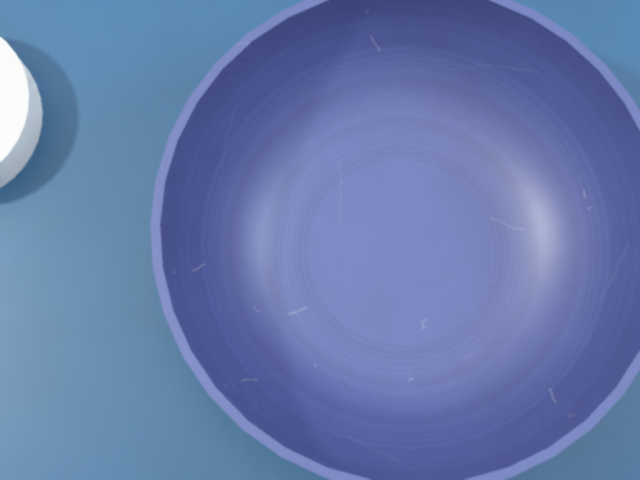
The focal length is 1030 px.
3D dist the spot at pixel (x=338, y=93) to the spot at pixel (x=484, y=421): 0.124 m
measured distance the spot at pixel (x=272, y=165) to the bowl near (x=405, y=237): 0.054 m
lens-to-bowl near (x=405, y=237) distance: 0.364 m
the spot at pixel (x=541, y=75) depth: 0.348 m
camera depth of the spot at pixel (x=217, y=318): 0.338 m
camera-to-spot at pixel (x=484, y=421) distance: 0.336 m
